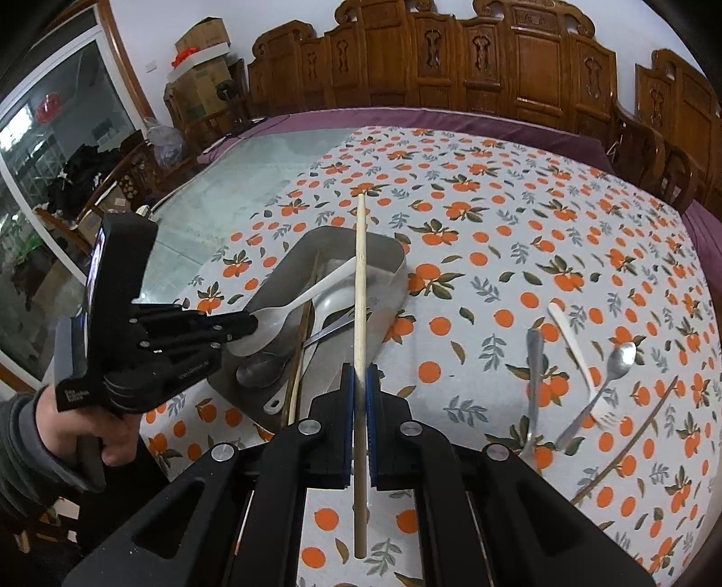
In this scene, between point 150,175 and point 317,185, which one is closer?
point 317,185

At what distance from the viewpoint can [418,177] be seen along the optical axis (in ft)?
1.406

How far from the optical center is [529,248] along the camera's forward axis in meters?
0.294

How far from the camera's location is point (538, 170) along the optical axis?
39.4 centimetres

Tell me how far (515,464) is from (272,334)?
0.754 feet

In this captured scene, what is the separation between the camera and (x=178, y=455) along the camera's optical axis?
227mm

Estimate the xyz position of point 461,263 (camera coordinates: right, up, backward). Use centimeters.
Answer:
(11.8, 4.8, -30.3)

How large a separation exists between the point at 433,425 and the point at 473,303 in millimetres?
130

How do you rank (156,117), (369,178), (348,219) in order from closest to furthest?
(348,219)
(369,178)
(156,117)

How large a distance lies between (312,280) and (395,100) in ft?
3.980

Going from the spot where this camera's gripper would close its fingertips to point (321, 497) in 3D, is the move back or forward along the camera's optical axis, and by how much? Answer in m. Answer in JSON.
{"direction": "forward", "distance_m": 0.061}

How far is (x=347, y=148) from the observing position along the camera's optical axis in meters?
0.558

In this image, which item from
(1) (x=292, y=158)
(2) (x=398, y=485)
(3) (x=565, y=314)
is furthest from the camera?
(1) (x=292, y=158)

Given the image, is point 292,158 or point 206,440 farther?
point 292,158

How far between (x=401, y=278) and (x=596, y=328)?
0.736ft

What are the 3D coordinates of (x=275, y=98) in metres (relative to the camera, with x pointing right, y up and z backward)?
(-0.538, 1.328, -1.366)

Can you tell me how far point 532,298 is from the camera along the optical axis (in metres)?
0.256

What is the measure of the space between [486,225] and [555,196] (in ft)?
0.547

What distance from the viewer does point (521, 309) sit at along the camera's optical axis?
9.93 inches

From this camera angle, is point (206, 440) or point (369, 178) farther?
point (369, 178)

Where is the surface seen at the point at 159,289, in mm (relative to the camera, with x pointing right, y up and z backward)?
(-370, 29, -420)

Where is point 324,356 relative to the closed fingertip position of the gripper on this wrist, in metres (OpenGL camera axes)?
(-0.035, -0.014, -0.137)

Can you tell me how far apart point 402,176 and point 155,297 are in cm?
49.3

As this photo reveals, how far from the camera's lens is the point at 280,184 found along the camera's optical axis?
525 mm

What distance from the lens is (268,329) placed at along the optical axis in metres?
0.249

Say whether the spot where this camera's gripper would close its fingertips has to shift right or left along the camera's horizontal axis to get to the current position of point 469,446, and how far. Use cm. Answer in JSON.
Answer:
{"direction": "right", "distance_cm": 8.9}

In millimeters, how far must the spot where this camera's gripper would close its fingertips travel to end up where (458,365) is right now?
140
